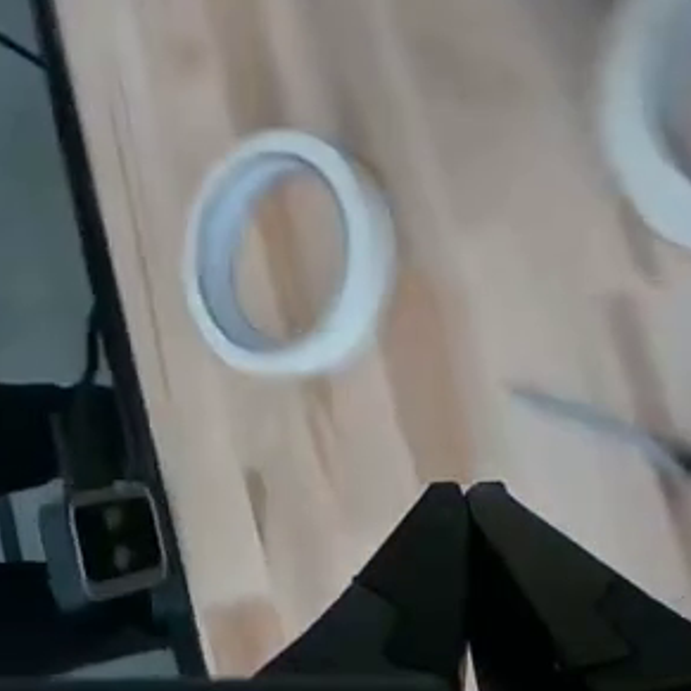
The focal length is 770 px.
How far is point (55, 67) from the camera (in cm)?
41.2
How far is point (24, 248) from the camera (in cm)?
171.8
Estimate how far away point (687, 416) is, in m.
0.25
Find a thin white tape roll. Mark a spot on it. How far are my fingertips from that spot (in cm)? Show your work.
Where the fingertips would meet: at (467, 513), depth ≈ 10.9 cm
Thin white tape roll: at (279, 155), depth ≈ 31.7 cm
Ahead = object depth - fingertip depth = 31.7 - 10.9 = 20.8 cm
Right of the fingertips ≈ -5.8 cm
Down from the fingertips ≈ -11.2 cm
Total distance = √(ahead² + right² + down²) = √(20.8² + (-5.8)² + (-11.2)²) = 24.3 cm
